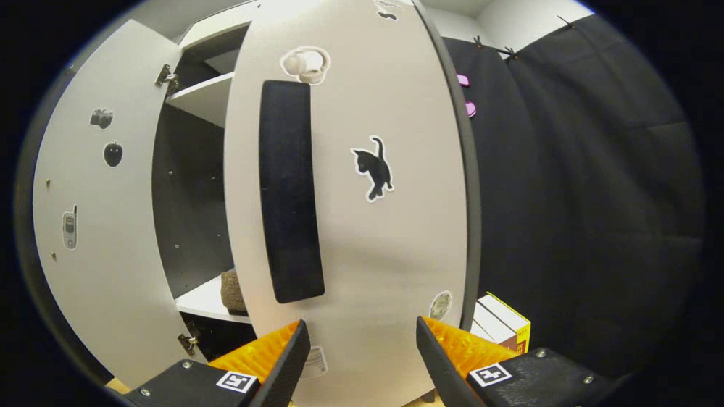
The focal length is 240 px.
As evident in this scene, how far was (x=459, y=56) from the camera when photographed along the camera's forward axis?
0.80 m

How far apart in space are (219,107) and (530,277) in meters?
1.24

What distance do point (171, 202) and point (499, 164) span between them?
1.01 metres

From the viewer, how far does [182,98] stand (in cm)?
31.6

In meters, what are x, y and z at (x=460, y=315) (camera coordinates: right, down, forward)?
(0.150, 0.188, 0.284)

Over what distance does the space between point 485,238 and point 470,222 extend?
572mm

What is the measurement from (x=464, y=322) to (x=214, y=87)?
64.5cm

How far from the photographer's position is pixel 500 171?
0.76 metres

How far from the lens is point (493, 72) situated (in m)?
0.79

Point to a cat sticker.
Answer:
[372,167]

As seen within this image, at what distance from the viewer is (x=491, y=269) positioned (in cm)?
74.4

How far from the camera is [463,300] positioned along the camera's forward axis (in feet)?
0.93

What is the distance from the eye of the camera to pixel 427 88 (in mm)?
256

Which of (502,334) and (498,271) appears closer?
(502,334)

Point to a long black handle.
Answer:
[285, 194]

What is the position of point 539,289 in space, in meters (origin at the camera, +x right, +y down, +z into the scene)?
(0.786, 0.412, 0.719)

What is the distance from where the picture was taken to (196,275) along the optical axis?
1.267 feet

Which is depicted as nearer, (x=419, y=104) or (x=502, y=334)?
(x=419, y=104)

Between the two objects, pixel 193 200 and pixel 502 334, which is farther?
pixel 193 200
